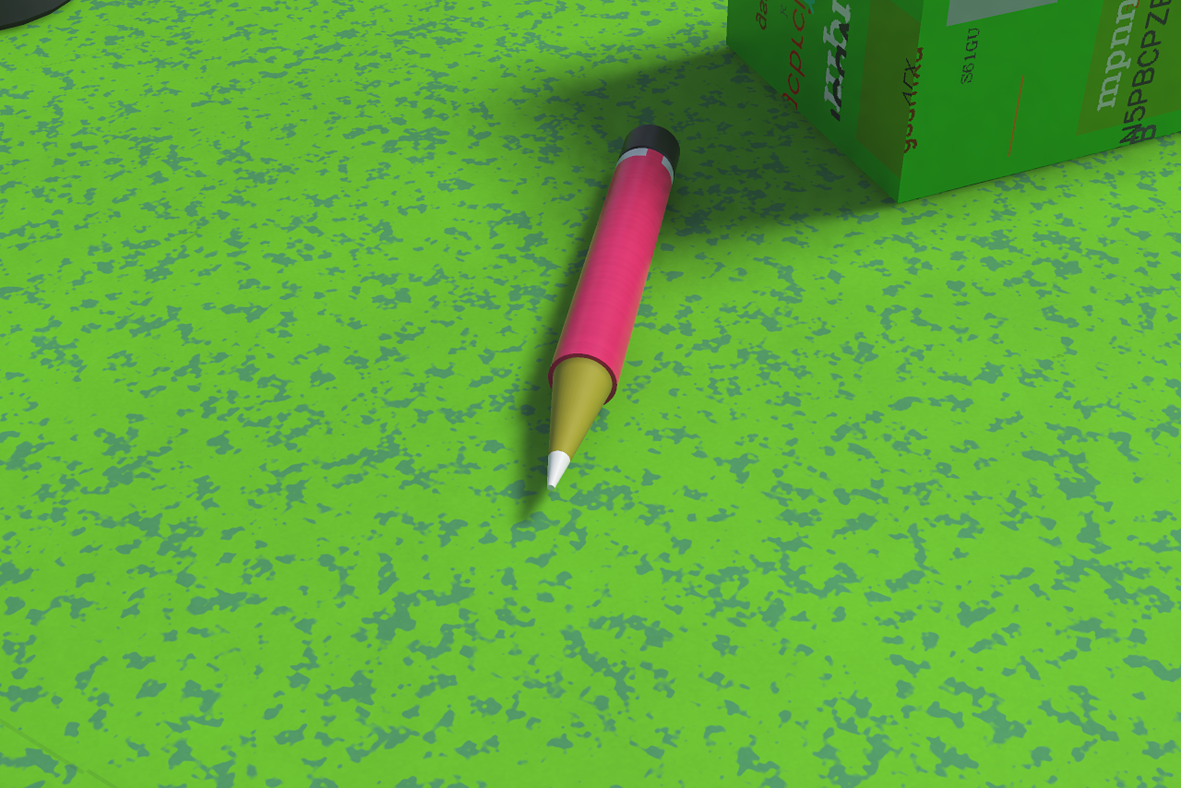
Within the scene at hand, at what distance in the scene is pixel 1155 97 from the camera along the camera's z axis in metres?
0.32

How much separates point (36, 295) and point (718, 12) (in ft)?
0.56

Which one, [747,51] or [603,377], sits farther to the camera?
[747,51]

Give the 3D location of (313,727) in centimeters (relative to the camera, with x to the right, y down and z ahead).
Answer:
(-3.7, 4.4, 20.8)

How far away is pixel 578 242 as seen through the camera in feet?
0.97

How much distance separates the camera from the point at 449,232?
11.79 inches

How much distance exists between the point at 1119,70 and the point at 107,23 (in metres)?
0.23

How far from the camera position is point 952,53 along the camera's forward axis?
287 mm

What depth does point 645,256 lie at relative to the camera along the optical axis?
0.911ft

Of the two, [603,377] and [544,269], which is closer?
[603,377]

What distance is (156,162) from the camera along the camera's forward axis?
0.32 meters

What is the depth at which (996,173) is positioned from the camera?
309mm

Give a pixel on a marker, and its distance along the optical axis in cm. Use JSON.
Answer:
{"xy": [609, 292], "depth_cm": 26.4}

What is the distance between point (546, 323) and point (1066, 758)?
0.384 ft

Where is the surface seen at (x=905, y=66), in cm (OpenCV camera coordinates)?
(5.8, -6.0, 28.8)

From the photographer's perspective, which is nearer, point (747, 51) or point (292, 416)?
point (292, 416)

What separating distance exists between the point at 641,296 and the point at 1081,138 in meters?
0.10

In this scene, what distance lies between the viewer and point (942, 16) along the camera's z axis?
281 millimetres
